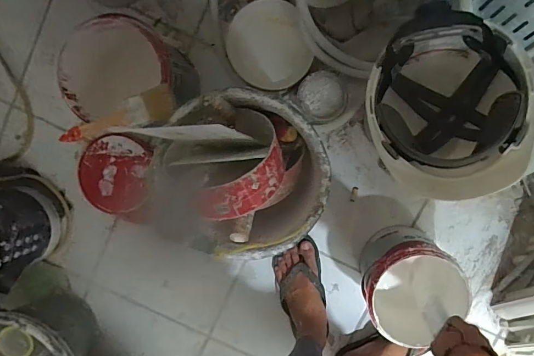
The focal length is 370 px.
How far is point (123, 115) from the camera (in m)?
0.60
